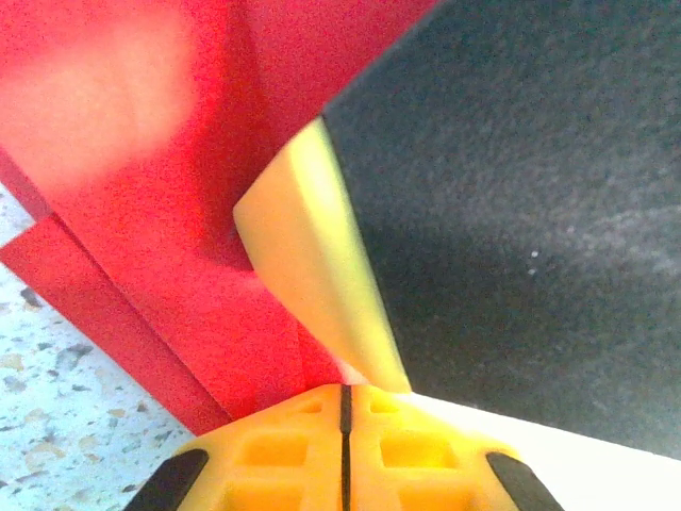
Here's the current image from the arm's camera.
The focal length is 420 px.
**What depth would a depth sensor at the camera report for the point at 442,490? A rough figure will do.**
The camera is 6 centimeters from the point at 442,490.

**Could you check if the point at 256,427 is closer to the camera than 3 centimeters?**
no

**What's the distance from my viewpoint to the point at 109,260? A rough figure will do.**
7 centimeters or so.

